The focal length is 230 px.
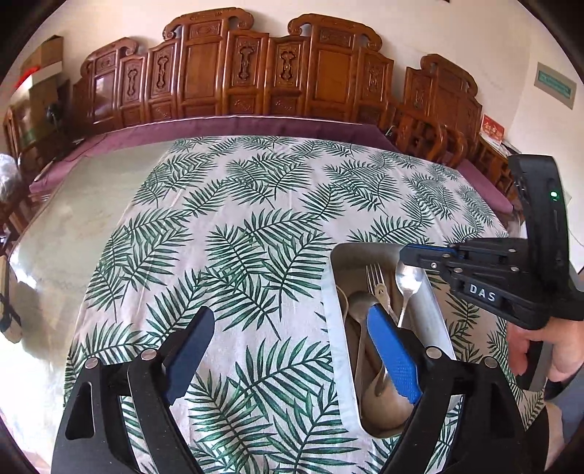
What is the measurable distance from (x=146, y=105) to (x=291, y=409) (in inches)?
58.43

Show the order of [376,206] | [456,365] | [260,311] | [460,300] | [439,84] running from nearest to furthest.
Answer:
[456,365], [260,311], [460,300], [376,206], [439,84]

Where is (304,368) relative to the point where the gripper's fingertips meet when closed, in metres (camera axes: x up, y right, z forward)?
(-0.089, 0.013, 0.077)

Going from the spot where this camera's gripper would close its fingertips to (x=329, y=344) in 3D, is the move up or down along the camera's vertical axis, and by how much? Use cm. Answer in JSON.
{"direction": "down", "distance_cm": 7.1}

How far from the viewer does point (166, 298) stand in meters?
0.237

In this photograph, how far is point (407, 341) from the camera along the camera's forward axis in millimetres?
85

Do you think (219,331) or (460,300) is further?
(460,300)

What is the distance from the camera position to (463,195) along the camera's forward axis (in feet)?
1.692

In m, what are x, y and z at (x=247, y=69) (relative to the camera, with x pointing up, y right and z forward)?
(0.932, -0.230, 0.880)

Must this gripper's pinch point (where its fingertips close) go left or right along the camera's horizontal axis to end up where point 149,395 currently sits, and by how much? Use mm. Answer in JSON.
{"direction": "left", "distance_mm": 49}

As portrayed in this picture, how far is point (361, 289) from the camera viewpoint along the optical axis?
0.272 meters

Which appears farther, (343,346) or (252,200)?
(252,200)

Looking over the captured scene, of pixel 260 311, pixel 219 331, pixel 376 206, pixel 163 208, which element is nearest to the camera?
pixel 219 331

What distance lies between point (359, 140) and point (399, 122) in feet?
0.890

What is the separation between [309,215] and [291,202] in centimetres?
4.0

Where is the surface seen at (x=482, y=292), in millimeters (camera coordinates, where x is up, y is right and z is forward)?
(-29, 123, 104)

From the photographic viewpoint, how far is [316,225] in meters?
0.346

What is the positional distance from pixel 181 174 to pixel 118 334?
1.097ft

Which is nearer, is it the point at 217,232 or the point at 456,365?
the point at 456,365

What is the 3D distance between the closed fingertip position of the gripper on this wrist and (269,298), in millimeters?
131

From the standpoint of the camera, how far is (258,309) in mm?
247

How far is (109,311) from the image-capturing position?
20.9 centimetres

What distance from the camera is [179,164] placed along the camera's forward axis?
435 mm

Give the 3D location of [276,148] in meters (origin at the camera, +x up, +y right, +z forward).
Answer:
(0.244, -0.037, 0.511)

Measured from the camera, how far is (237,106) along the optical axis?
100.1 centimetres

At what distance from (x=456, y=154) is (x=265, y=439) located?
41.29 inches

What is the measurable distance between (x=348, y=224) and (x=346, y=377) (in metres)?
0.245
